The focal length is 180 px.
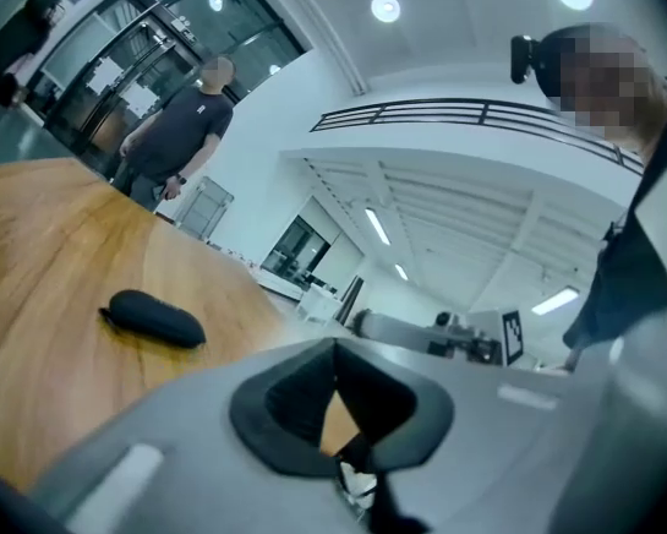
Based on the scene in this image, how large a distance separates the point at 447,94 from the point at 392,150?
1.39 m

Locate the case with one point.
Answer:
[154,317]

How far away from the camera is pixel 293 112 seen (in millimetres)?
2512

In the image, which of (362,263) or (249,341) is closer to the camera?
(249,341)

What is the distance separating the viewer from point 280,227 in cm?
344.5

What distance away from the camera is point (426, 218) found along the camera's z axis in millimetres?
2358

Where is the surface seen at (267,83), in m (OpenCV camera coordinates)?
(-1.058, -2.931, 2.029)

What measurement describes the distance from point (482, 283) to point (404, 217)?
70.39 inches

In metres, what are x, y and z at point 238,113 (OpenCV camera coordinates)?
(-1.470, -2.339, 2.060)

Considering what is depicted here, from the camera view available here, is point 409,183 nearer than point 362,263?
Yes

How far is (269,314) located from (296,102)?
353.9cm

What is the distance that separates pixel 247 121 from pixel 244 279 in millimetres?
2876

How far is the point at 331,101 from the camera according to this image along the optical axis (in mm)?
2743

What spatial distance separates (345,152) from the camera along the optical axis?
1.97 m

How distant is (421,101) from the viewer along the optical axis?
1659 mm

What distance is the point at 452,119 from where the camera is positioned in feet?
4.34

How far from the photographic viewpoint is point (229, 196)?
252.5 cm

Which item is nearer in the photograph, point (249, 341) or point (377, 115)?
point (249, 341)
